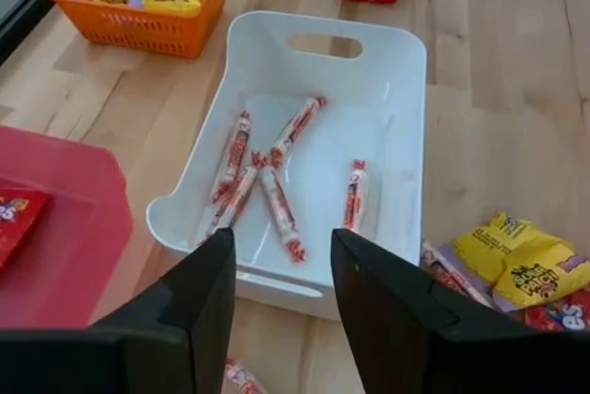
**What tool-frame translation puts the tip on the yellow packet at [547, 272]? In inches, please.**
right: 6.6, down: 3.1, forward: 4.2

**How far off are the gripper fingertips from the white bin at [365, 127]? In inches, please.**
9.5

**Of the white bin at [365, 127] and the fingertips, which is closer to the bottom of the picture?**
the fingertips

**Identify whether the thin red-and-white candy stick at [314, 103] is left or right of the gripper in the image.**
right

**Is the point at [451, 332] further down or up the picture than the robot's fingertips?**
down

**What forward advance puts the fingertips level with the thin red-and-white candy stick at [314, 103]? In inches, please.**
9.3

